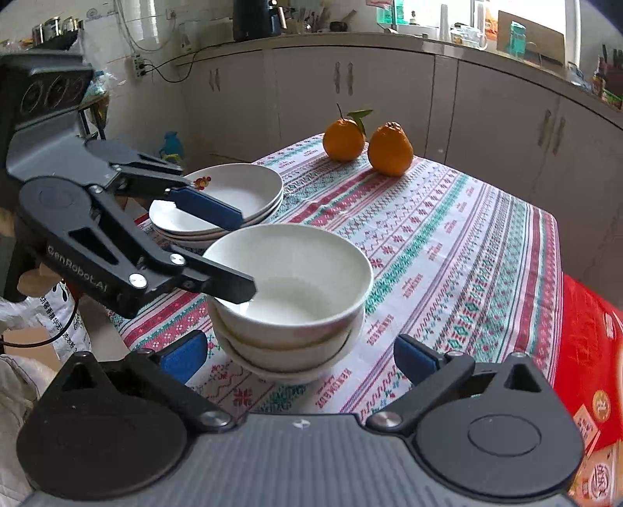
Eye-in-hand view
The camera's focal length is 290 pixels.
Question: Of point 321,19 and the tablecloth at 448,250, which is a longer way from the camera?
Answer: point 321,19

Question: how far is point 321,19 from the tablecloth at 448,250 in real life
In centimetres, please. Number only.
Answer: 164.2

Question: How far into the scene is point 129,52, counting from the camera in centimetres? Number only.
Answer: 114.0

Question: Which one is deeper in the image, point 173,105 or point 367,227?
Answer: point 173,105

Question: Checking: how far is point 367,227 from point 345,400 in centimetres? Number only.
Answer: 23.0

